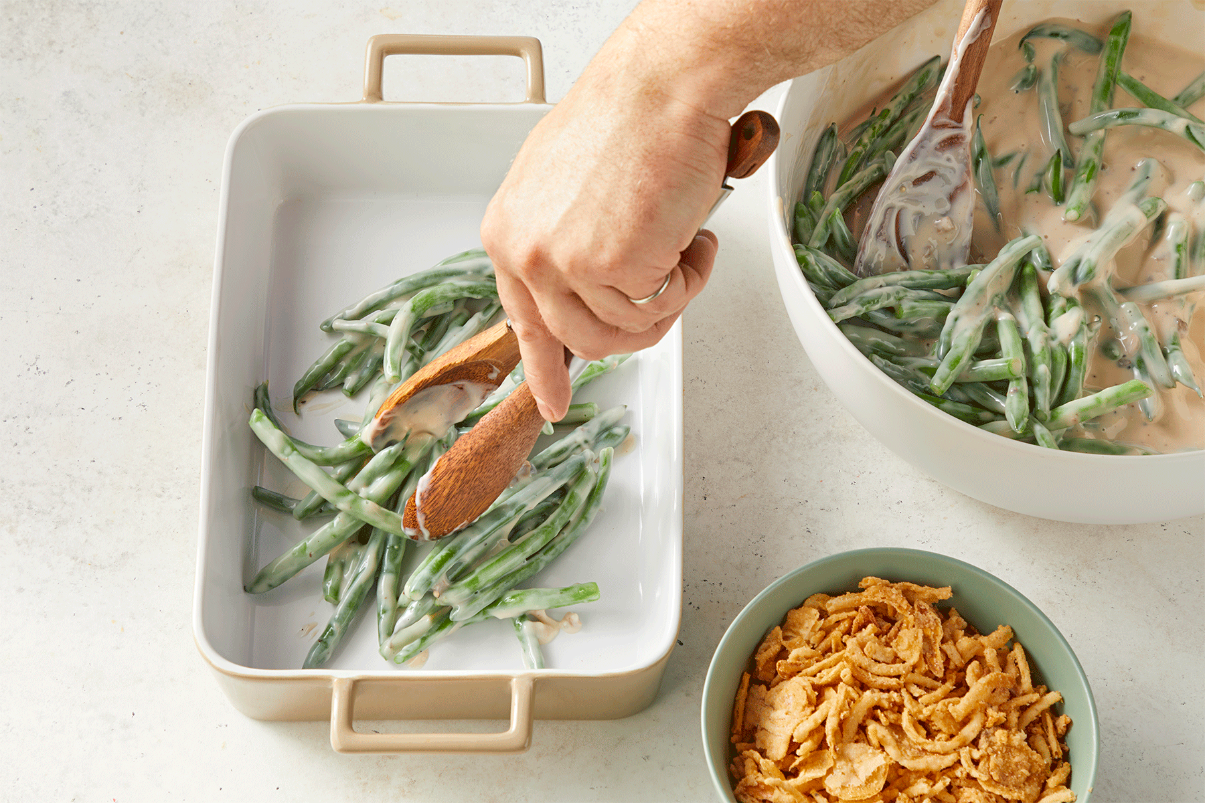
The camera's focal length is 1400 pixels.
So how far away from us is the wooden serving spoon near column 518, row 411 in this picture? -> 696 mm
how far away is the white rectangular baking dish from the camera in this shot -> 803 mm
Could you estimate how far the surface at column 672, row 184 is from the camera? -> 530 mm
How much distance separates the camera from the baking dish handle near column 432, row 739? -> 655 mm
